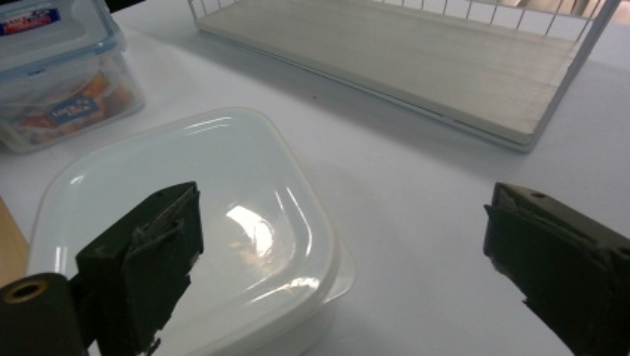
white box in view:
yes
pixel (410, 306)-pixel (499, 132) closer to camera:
pixel (410, 306)
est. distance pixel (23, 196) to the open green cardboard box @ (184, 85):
not in this picture
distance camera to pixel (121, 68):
27 cm
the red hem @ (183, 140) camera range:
not found
